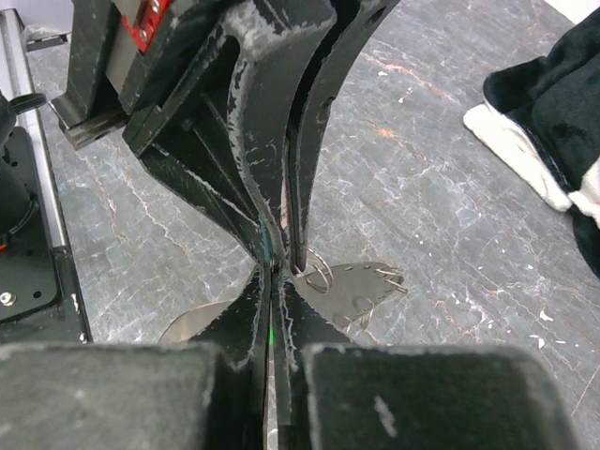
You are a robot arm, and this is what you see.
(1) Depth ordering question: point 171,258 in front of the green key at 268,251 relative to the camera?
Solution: no
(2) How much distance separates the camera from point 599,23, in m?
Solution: Point 599,23 sits about 0.401m away.
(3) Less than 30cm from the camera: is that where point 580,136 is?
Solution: no
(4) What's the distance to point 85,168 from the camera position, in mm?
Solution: The depth is 380mm.
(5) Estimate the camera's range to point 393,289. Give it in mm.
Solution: I'd say 351mm.
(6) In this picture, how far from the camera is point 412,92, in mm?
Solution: Depth: 482mm.
